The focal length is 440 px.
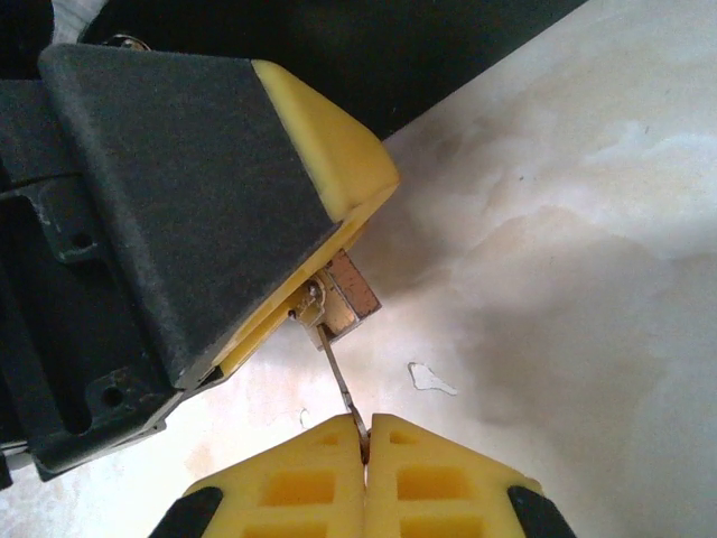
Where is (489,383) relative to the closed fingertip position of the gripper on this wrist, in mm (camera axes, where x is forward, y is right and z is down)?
(16, 32, -8)

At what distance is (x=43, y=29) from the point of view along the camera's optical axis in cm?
11.9

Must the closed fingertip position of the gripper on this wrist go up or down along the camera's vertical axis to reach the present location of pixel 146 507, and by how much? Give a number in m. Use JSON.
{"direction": "down", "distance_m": 0.087}

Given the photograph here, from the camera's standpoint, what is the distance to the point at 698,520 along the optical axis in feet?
0.256

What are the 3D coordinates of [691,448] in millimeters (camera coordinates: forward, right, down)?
(80, 61, 32)

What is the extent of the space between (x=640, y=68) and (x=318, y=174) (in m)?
0.078

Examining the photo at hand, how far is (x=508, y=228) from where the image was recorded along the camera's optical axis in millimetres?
113

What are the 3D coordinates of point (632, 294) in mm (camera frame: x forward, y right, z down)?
(91, 57, 4)

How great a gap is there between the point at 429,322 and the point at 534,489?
0.212 ft

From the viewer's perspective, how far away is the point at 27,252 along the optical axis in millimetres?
70

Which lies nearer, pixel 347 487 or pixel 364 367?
pixel 347 487

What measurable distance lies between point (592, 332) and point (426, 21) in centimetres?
9.1

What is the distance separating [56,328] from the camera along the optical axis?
0.068 meters

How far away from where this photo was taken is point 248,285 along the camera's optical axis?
7.0cm

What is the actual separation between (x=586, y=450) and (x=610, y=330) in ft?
0.085

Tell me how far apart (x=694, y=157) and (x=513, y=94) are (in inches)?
1.87

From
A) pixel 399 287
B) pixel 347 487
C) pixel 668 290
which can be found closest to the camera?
pixel 347 487

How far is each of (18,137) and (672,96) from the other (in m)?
0.125

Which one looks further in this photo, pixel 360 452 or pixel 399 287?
pixel 399 287

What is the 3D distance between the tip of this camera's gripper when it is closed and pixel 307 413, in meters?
0.065

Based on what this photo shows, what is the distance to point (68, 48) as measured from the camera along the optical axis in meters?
0.073

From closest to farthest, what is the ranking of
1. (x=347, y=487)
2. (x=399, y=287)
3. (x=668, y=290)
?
(x=347, y=487) → (x=668, y=290) → (x=399, y=287)

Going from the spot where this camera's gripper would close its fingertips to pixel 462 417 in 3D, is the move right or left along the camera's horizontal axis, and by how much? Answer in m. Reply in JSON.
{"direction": "right", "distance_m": 0.026}

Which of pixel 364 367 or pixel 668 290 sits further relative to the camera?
pixel 364 367

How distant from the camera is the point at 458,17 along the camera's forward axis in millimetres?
118

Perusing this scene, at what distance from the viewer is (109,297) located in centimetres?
7.2

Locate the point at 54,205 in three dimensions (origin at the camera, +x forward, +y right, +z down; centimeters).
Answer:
(7.0, -4.9, -1.1)
